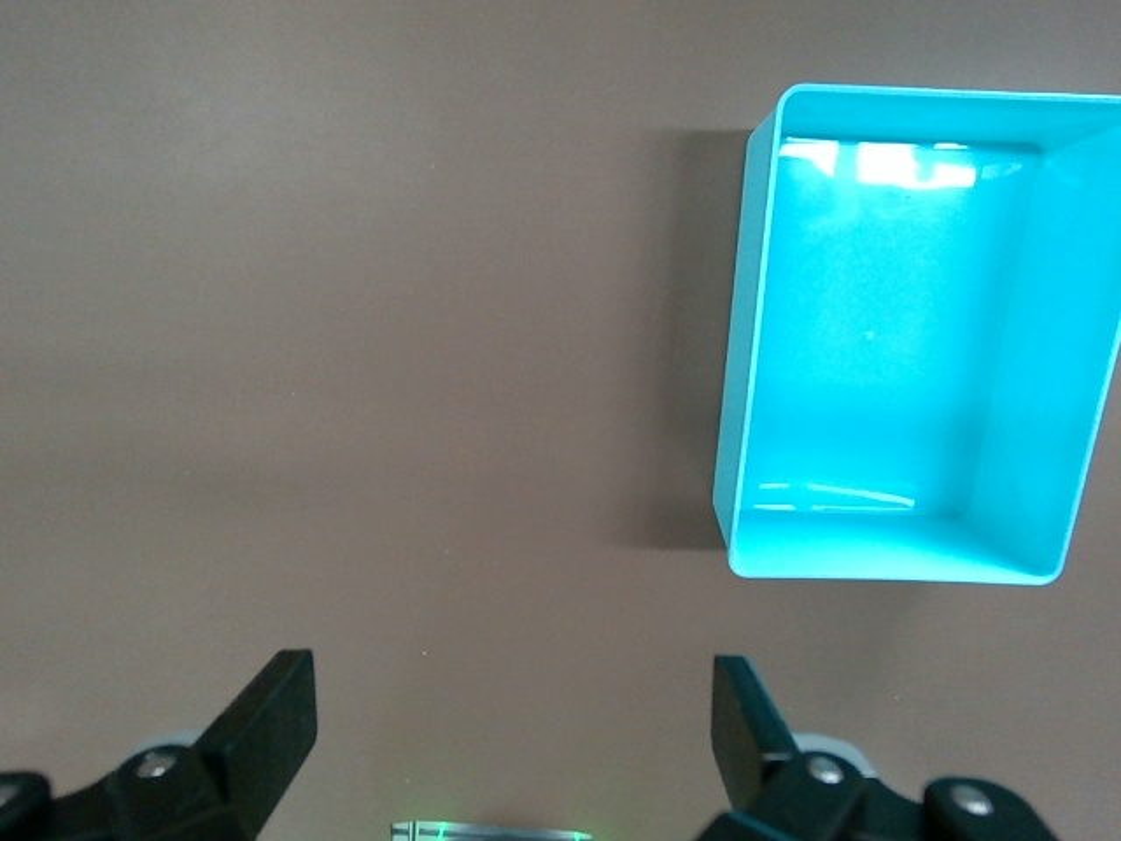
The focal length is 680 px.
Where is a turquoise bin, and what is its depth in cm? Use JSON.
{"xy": [929, 293], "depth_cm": 52.0}
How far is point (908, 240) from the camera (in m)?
0.510
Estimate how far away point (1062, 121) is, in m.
0.430
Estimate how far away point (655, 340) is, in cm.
53.4
